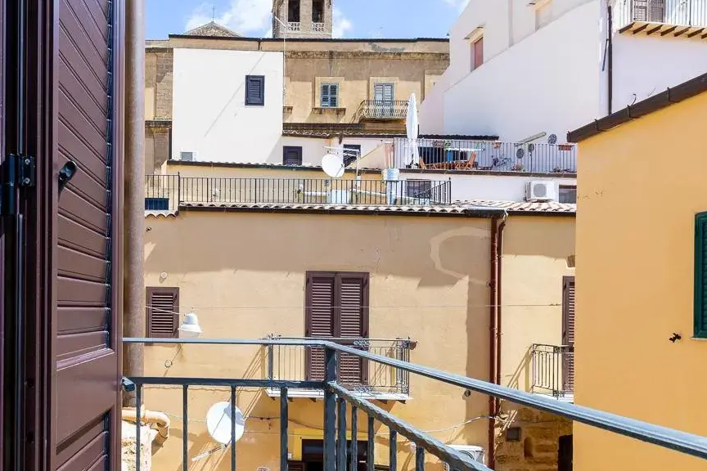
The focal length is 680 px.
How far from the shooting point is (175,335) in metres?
10.6

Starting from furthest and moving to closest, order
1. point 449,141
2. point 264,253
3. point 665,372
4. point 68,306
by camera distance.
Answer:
point 449,141 > point 264,253 > point 665,372 > point 68,306

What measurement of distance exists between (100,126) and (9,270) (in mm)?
643

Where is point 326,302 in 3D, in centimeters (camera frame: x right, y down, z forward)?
(-44, 110, 1095)

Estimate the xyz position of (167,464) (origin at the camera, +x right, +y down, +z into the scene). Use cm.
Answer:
(-287, 355, 1043)

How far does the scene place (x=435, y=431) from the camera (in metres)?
10.9

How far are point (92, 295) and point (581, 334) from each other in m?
6.75

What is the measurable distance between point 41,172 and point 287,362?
388 inches

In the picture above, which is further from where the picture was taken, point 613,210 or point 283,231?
point 283,231

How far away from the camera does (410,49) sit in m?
24.8

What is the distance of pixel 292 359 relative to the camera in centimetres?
1091

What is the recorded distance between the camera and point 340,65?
24.7 metres

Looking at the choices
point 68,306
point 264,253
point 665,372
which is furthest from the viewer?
point 264,253

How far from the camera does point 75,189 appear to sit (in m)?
1.46

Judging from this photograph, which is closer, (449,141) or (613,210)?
(613,210)

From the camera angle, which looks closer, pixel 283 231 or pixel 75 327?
pixel 75 327

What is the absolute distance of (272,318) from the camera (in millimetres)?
10856

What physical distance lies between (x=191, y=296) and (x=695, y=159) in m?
7.47

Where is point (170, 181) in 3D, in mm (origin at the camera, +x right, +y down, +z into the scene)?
(-3768, -1082, 14346)

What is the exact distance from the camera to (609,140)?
23.3 ft

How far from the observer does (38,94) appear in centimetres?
124

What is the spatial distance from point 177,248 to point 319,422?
3.58 m

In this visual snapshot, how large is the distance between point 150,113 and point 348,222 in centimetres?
1612
